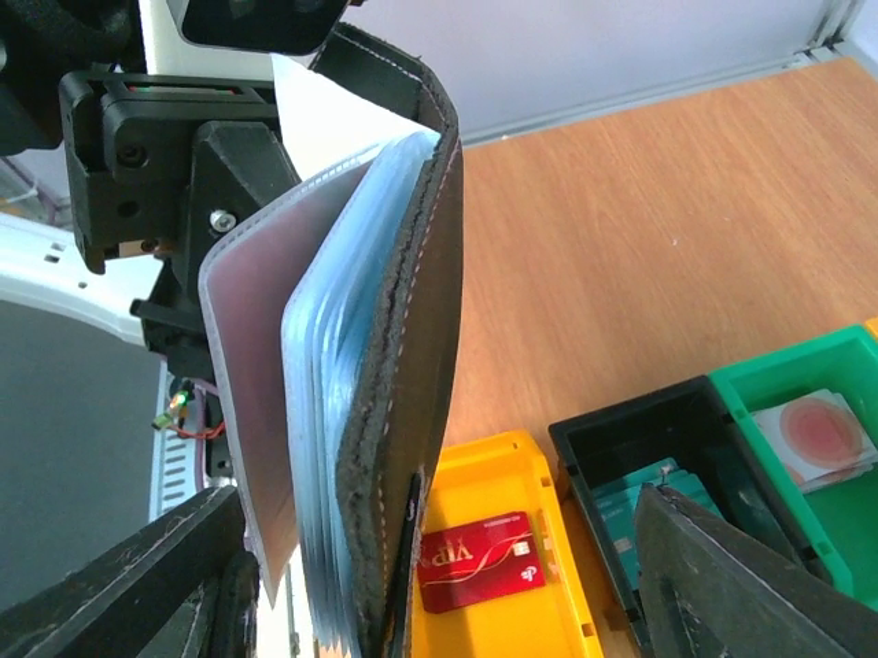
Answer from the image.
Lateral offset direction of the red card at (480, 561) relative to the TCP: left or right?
Right.
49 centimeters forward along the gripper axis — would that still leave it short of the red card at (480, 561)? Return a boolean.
False
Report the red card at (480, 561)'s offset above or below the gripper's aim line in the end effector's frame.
25.9 centimeters down.
